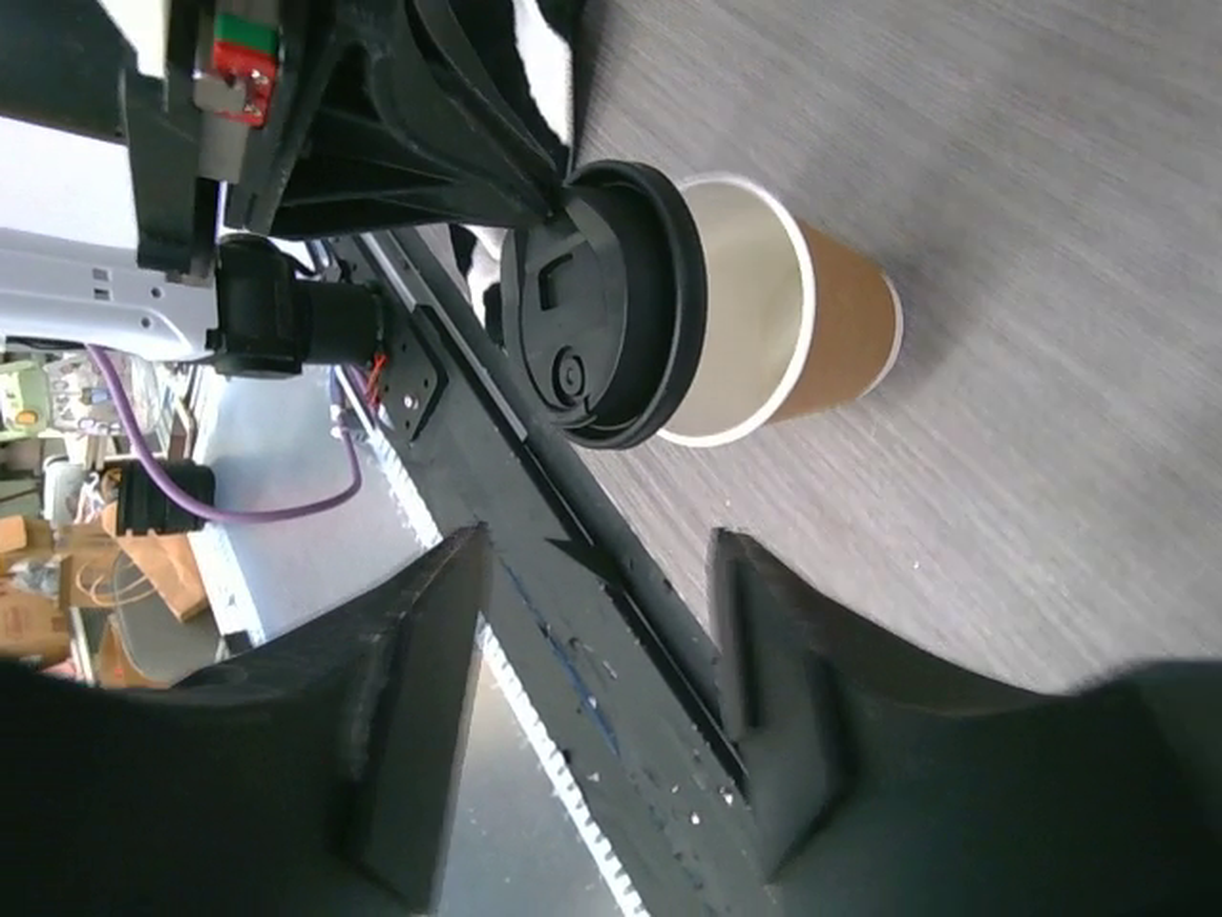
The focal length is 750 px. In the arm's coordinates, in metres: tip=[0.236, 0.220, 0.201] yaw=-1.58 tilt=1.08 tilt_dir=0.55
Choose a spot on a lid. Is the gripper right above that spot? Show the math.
Lid: pixel (611, 306)
Spot straight below the gripper: (954, 496)
Offset right in the image ≈ -0.040 m
Offset up in the image ≈ 0.058 m
Image right, in the arm's axes = (cos(yaw), sin(yaw)) = (cos(-1.58), sin(-1.58)) = (-0.009, -1.000)
Image up, in the arm's axes = (-sin(yaw), cos(yaw)) = (1.000, -0.009)
Move = offset right · image right + offset up · image up = -0.040 · (-0.009, -1.000) + 0.058 · (1.000, -0.009) = (0.058, 0.039) m
Target = tip + move = (0.236, 0.220) + (0.058, 0.039) = (0.294, 0.259) m
Distance to move = √(0.058² + 0.039²) = 0.070 m
Lined up (within 0.02 m)? 0.070 ≥ 0.02, so no
